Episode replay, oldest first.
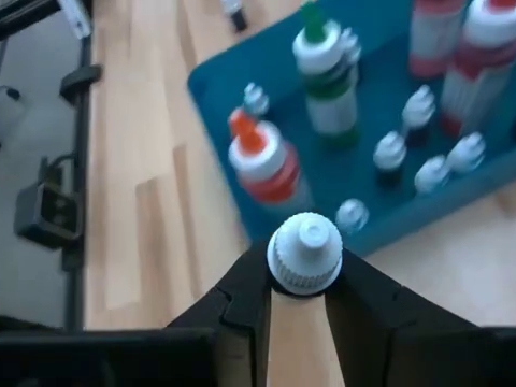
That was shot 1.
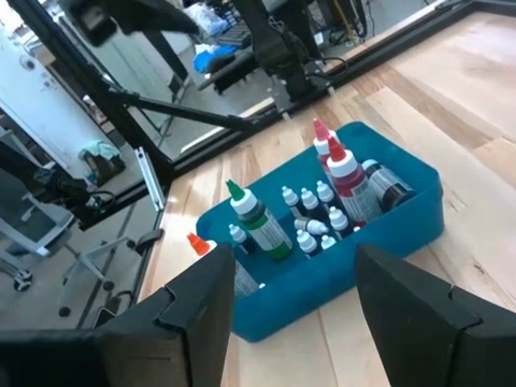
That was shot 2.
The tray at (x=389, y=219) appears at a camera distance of 0.302 m.
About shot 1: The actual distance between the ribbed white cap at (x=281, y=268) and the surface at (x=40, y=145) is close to 2.082 m.
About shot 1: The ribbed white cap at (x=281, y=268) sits 0.082 m from the camera.
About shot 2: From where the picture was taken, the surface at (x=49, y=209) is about 2.302 m away.
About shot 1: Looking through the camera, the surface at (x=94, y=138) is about 0.384 m away.
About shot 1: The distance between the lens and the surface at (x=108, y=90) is 0.416 m.
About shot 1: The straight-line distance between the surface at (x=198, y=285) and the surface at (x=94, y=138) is 0.221 m.
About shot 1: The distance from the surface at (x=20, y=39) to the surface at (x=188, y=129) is 2.833 m.
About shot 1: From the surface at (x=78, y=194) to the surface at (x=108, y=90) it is 0.142 m.
